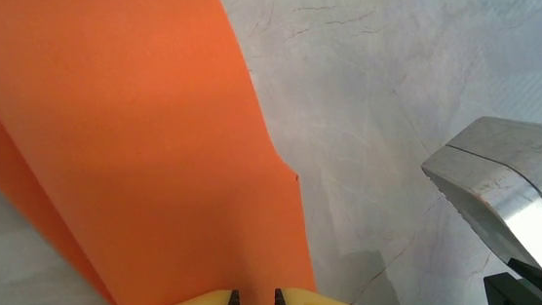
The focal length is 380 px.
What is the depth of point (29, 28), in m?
0.069
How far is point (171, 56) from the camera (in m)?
0.085
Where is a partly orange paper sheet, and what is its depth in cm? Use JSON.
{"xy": [93, 37], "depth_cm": 7.6}
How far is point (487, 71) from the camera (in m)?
0.204
